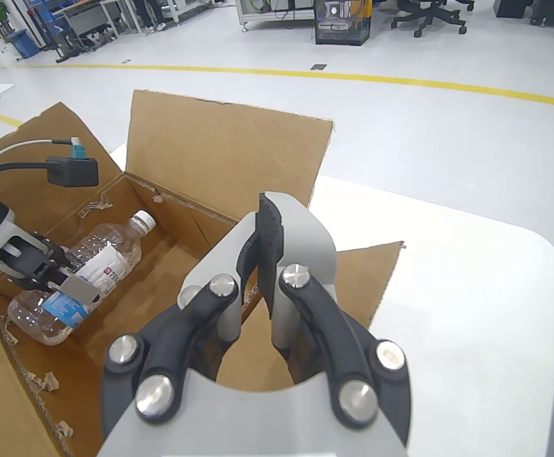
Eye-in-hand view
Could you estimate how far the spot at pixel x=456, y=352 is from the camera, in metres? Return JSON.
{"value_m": 0.342}

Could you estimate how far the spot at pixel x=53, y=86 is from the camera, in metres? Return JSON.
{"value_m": 3.229}

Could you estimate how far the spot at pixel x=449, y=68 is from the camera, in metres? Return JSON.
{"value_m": 2.015}

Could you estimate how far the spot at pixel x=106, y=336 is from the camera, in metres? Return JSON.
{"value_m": 0.400}

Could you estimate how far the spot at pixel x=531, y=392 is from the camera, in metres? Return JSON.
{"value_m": 0.292}

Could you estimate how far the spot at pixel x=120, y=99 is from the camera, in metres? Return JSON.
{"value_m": 2.554}

